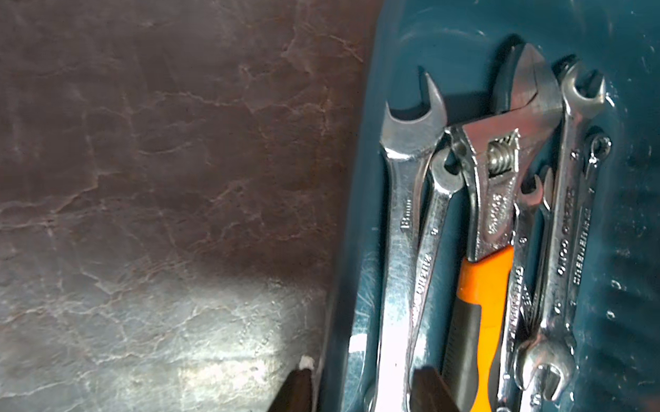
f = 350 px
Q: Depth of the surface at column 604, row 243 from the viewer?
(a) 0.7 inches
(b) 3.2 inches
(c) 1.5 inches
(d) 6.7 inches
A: d
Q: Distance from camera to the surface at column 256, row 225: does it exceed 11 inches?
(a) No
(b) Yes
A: a
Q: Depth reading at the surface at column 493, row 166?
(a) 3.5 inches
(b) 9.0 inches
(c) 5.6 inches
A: c
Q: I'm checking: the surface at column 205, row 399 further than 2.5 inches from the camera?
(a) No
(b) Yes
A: b
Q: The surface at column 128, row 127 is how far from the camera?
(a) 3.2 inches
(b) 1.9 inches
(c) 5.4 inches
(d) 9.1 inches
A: c
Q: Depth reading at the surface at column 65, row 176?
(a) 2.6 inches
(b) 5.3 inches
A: b
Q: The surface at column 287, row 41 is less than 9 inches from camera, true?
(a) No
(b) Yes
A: b
